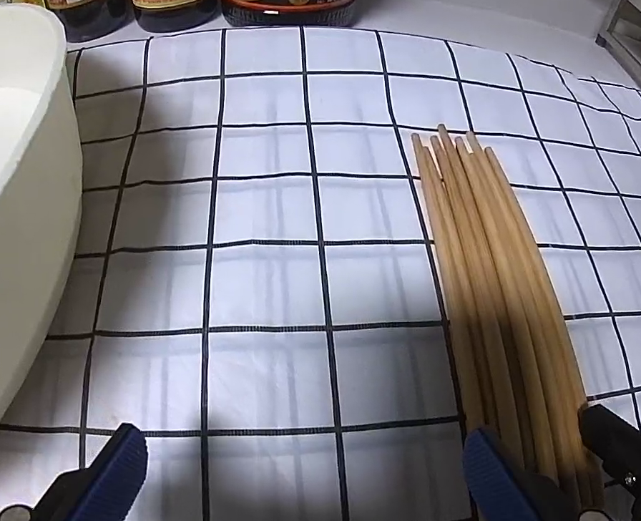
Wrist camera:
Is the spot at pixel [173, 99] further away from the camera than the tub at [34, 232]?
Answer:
yes
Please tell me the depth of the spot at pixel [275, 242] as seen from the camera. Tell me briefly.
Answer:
About 18.4 cm from the camera.
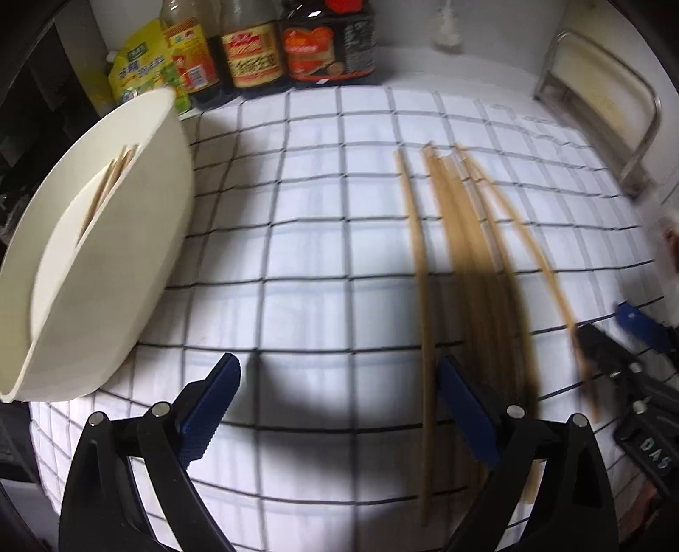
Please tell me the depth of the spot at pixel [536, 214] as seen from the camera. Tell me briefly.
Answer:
About 15.0 cm from the camera.
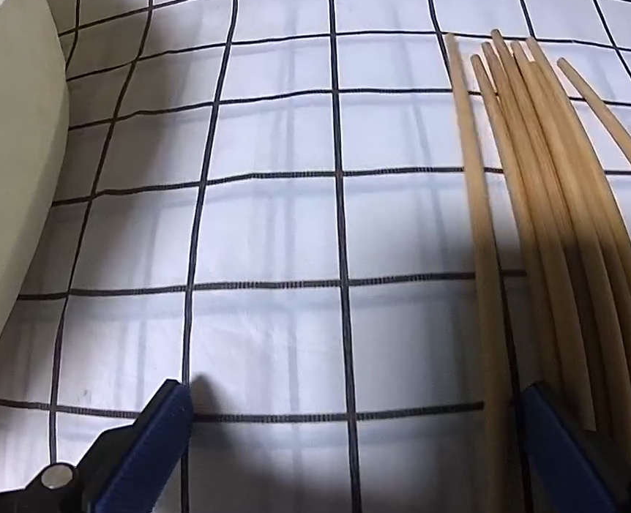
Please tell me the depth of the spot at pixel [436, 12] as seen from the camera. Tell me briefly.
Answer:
About 18.2 cm from the camera.
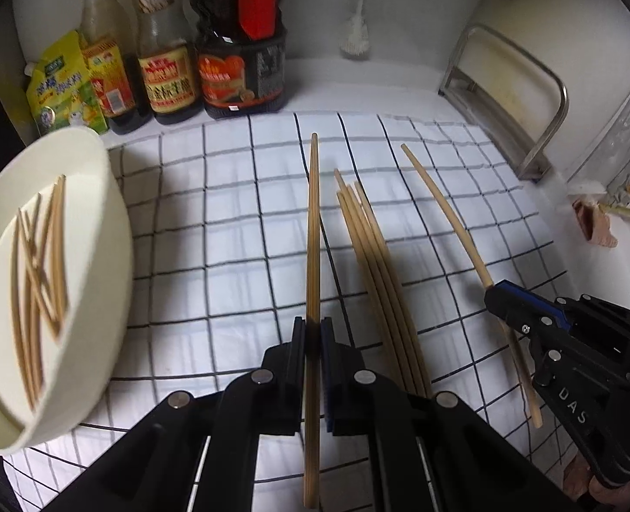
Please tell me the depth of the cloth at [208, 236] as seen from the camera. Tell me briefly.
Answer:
About 19.8 cm from the camera.
